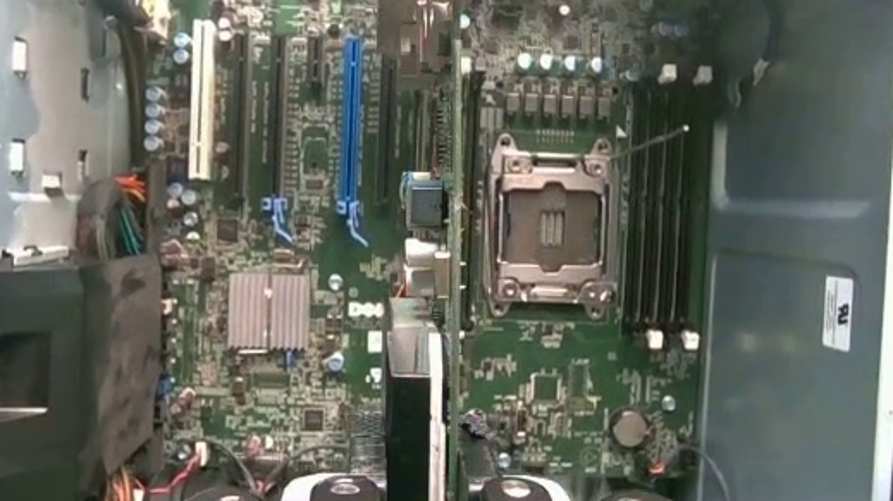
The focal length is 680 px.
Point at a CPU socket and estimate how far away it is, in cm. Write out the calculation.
Location: (553, 216)
Edge pixels: (548, 302), (554, 154)
Apparent size = √((554 − 548)² + (302 − 154)²) = 148 px
Actual size ≈ 8.4 cm
Distance from the camera = focal length × actual size / apparent size = 680 × 8.4 / 148 = 38.6 cm
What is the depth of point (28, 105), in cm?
26.7
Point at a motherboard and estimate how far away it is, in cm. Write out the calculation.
Location: (305, 152)
Edge pixels: (164, 208), (701, 208)
Apparent size = 701 − 164 = 537 px
Actual size ≈ 30.3 cm
Distance from the camera = focal length × actual size / apparent size = 680 × 30.3 / 537 = 38.4 cm
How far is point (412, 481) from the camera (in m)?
0.122
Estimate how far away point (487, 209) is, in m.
0.382
